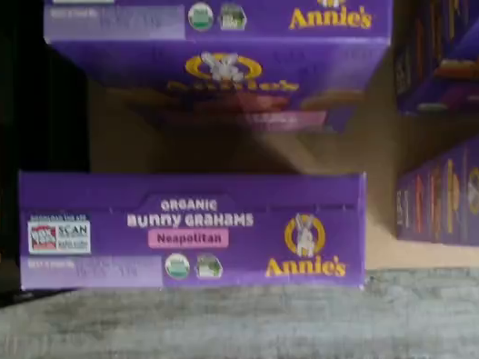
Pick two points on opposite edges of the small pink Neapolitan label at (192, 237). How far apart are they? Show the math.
True span ≈ 3.2 cm
Edge pixels: (147, 239), (228, 237)
Span in pixels = sqrt((228 - 147)^2 + (239 - 237)^2) = 81 px
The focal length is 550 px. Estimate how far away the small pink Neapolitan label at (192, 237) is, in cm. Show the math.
Distance from the camera = focal length * true span / span in pixels = 550 * 3.2 / 81 = 21.7 cm
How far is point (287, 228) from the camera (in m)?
0.210
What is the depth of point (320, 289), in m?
0.481
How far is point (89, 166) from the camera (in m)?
0.425
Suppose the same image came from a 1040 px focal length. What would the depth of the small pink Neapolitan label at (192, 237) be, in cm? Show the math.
Distance from the camera = focal length * true span / span in pixels = 1040 * 3.2 / 81 = 41.1 cm
